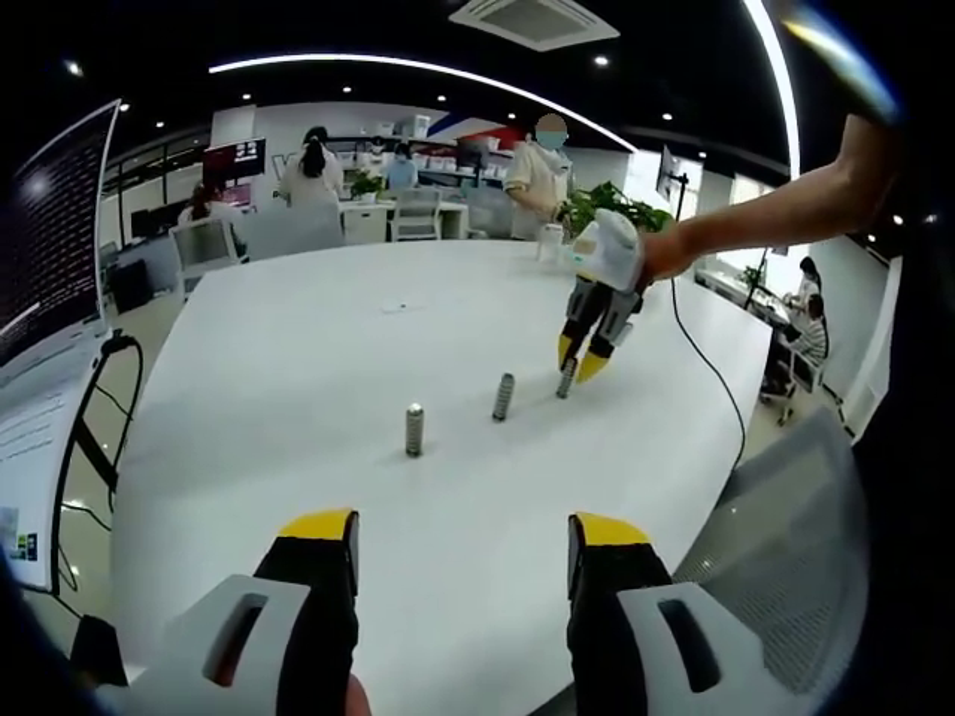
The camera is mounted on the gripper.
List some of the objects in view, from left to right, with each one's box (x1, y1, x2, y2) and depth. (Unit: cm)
1. white desk: [112, 240, 770, 716]; 38.7 cm
2. white desk: [340, 200, 469, 240]; 300.0 cm
3. green potted plant: [351, 170, 385, 203]; 296.7 cm
4. white office chair: [391, 188, 442, 242]; 281.8 cm
5. black computer monitor: [457, 137, 489, 170]; 341.3 cm
6. gray mesh chair: [464, 186, 513, 239]; 259.9 cm
7. green potted plant: [558, 182, 673, 237]; 82.7 cm
8. black computer monitor: [657, 145, 677, 201]; 151.7 cm

